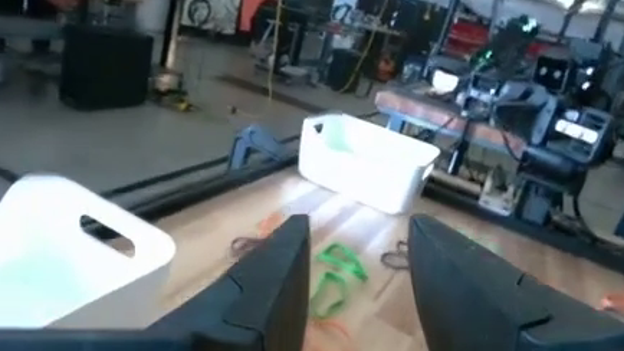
(1) Need the closer of the spot at pixel (84, 30) and the spot at pixel (378, 171) to the camera.
Solution: the spot at pixel (378, 171)
(2) Give the 3D distance separating the spot at pixel (378, 171) and the spot at pixel (354, 61).
Solution: 4.28 m
(3) how far is it the spot at pixel (526, 101) to the spot at pixel (177, 26)
Solution: 4.49 m
